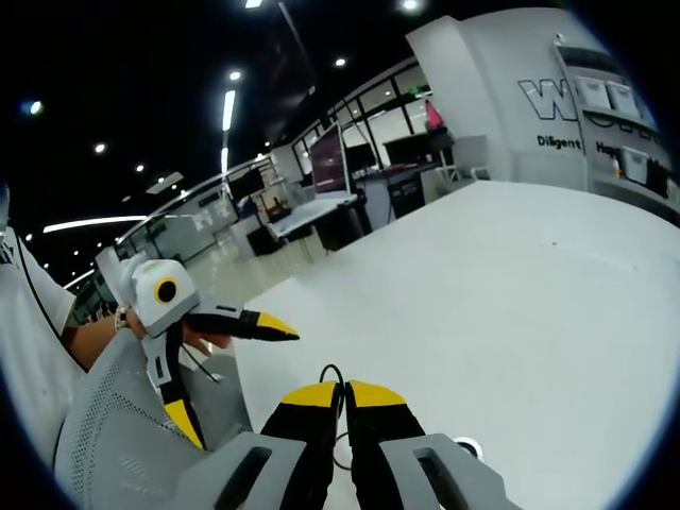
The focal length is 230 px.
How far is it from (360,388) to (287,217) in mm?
807

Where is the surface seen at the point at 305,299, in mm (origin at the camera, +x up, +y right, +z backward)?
(-59, -75, -444)

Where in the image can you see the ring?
(327, 372)

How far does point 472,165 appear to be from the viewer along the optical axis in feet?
5.960

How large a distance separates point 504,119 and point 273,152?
488.0 cm

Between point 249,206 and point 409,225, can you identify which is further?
point 249,206

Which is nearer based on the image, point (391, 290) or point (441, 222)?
point (391, 290)

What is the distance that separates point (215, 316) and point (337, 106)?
15.288 ft

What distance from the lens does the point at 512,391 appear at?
15.0 cm

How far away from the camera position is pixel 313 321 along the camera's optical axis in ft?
1.213

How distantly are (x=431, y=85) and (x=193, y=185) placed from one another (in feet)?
17.195

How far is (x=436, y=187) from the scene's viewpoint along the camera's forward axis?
209.7cm

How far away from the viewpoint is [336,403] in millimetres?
78

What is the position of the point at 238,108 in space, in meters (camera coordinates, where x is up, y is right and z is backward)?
(2.578, -1.670, -2.634)

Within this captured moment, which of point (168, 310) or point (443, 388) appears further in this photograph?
point (443, 388)

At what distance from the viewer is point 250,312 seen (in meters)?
0.237

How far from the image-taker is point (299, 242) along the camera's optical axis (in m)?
3.492

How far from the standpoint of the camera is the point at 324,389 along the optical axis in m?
0.087
